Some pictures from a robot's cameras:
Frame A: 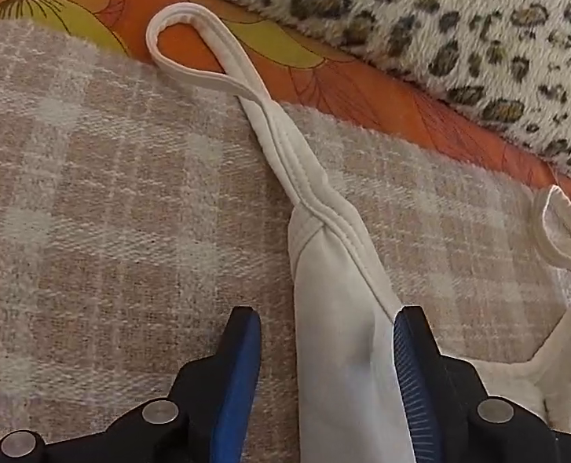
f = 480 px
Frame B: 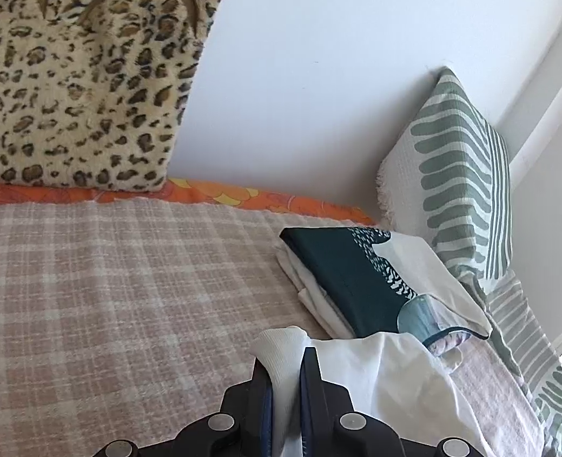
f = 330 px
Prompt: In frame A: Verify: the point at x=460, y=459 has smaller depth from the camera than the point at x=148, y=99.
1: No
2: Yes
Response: 2

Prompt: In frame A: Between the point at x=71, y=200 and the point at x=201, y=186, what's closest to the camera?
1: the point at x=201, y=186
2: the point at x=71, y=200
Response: 2

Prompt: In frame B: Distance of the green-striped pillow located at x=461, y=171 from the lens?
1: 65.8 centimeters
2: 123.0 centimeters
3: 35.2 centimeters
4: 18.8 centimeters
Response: 1

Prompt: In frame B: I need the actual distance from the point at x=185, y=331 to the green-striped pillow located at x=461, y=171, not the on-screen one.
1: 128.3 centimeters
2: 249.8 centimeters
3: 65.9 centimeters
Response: 3

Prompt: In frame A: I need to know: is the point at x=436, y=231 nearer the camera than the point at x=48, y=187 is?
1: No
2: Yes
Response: 1

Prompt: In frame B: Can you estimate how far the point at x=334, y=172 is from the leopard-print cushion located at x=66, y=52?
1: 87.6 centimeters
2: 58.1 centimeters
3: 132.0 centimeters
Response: 2

